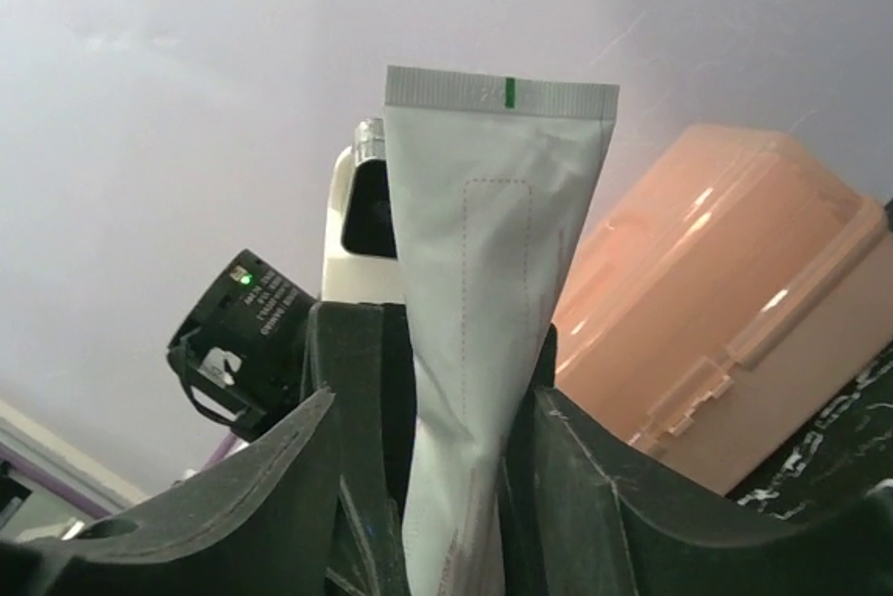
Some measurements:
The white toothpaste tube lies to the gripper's right.
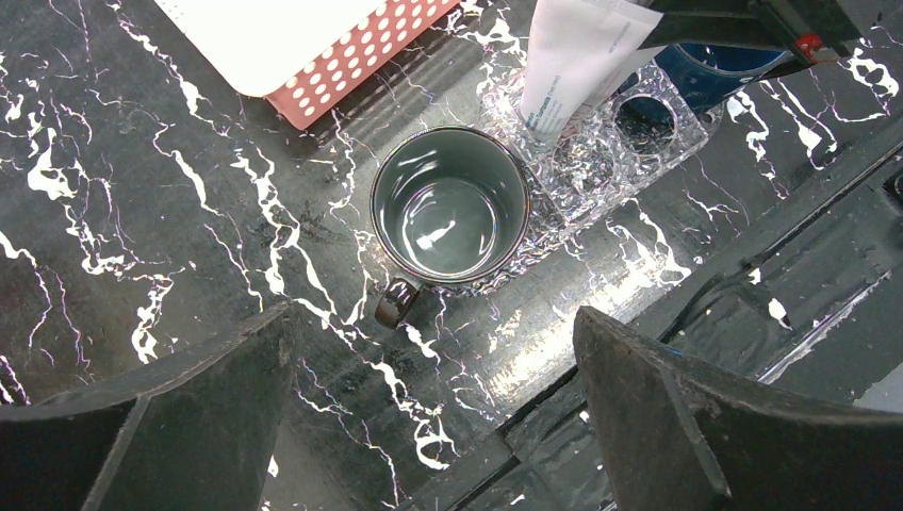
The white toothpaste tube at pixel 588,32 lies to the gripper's right.
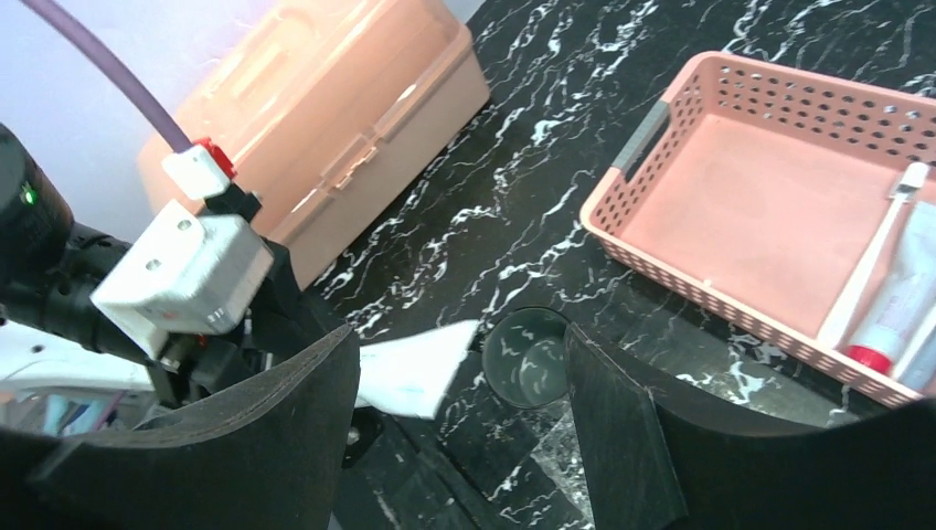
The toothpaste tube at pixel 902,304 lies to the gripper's right.
